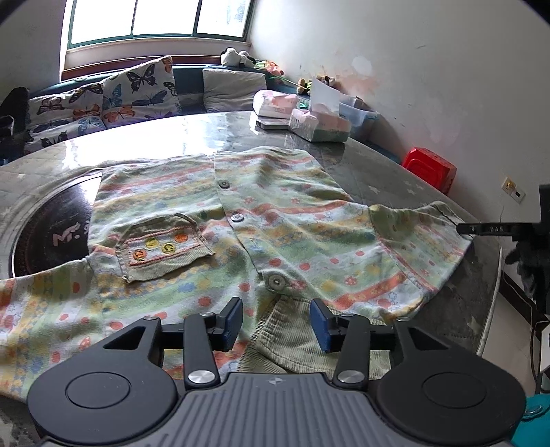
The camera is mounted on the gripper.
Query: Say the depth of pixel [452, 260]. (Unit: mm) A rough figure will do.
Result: Pixel [452, 260] sits about 286 mm away.
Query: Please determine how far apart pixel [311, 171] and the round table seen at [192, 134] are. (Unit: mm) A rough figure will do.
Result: That's roughly 247 mm.
